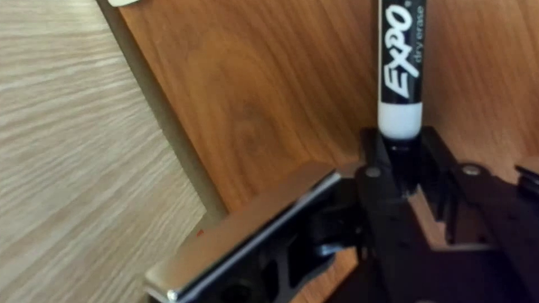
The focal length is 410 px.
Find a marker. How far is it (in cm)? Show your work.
Pixel: (395, 56)
Opposite edges: (379, 22), (425, 23)
Size in pixels = √((425 - 379)² + (23 - 22)²) = 46 px
True size ≈ 1.6 cm
Depth = focal length × true size / size in pixels = 410 × 1.6 / 46 = 14.3 cm
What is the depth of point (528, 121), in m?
0.170
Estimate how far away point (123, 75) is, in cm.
18.0
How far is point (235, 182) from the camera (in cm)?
19.6
